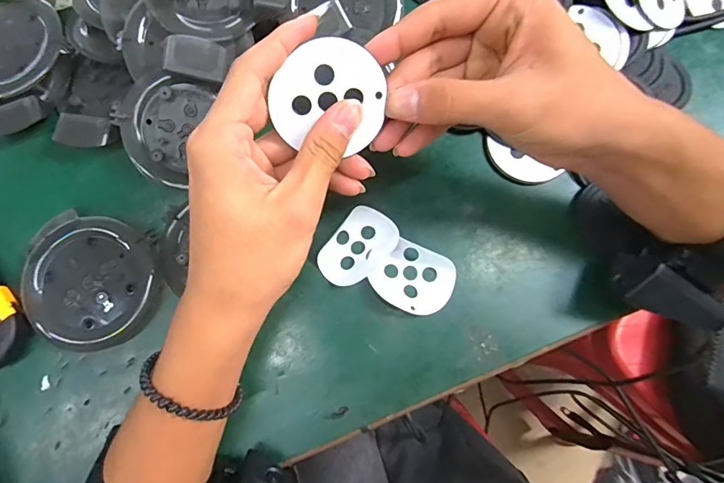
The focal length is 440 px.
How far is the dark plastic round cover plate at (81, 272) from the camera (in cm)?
30.7
